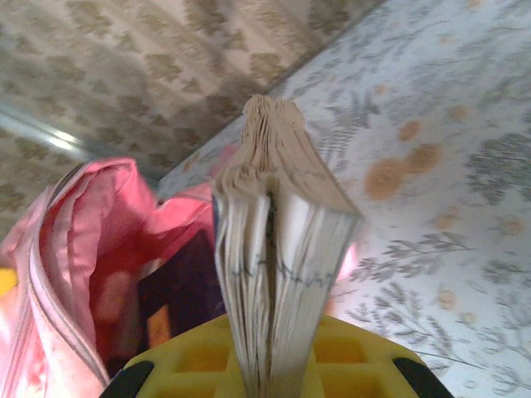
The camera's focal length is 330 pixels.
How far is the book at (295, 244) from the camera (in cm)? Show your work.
Physical span ≈ 2.4 cm
Edge pixels: (215, 248), (351, 242)
Span in the image = √((351 - 215)² + (248 - 242)²) = 136 px
Depth = focal length · physical span / span in the image = 330 · 2.4 / 136 = 5.8 cm
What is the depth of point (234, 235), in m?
0.057
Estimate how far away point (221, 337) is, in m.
0.073
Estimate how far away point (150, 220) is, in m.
0.380
